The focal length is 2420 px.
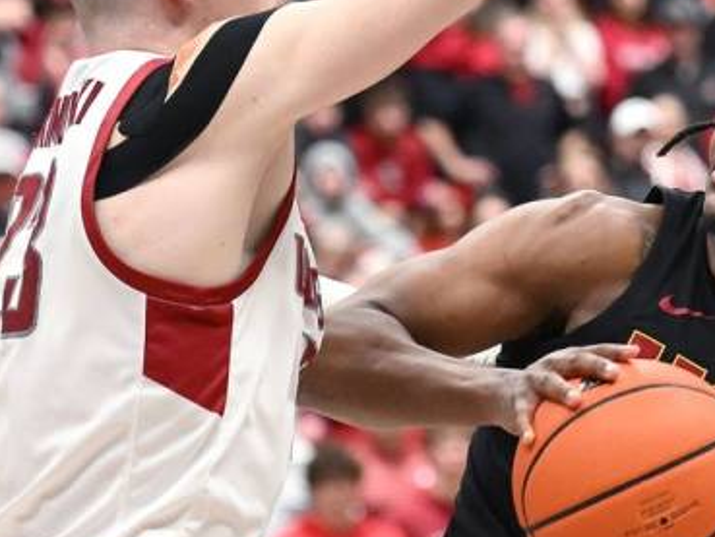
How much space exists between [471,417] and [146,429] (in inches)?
24.5

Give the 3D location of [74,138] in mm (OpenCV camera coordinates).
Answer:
(-419, -193, 3615)

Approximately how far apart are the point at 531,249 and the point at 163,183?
0.98 meters

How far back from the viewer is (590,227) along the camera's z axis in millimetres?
4309

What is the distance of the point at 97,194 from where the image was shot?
11.6 ft

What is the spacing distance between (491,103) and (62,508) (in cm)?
1025

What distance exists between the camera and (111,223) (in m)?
3.52

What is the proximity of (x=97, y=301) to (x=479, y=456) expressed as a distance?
44.3 inches

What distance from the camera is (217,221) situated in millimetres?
3501

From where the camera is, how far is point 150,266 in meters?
3.51

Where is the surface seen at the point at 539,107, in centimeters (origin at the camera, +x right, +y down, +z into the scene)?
(104, -92, 1373)

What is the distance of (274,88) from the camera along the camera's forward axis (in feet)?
11.3

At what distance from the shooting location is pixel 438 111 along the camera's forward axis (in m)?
13.8

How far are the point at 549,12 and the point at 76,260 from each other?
1118 cm

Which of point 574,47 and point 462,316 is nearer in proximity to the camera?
point 462,316

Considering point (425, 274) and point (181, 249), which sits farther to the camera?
point (425, 274)

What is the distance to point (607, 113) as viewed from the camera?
14.6m

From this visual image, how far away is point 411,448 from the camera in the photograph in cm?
1029

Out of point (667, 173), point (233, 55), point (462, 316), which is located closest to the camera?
point (233, 55)

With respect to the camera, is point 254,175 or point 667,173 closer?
point 254,175

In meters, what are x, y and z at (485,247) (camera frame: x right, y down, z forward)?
(0.23, -0.04, 4.28)

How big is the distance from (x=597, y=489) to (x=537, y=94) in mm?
10218

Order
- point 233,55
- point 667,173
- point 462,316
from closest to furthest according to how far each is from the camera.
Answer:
1. point 233,55
2. point 462,316
3. point 667,173
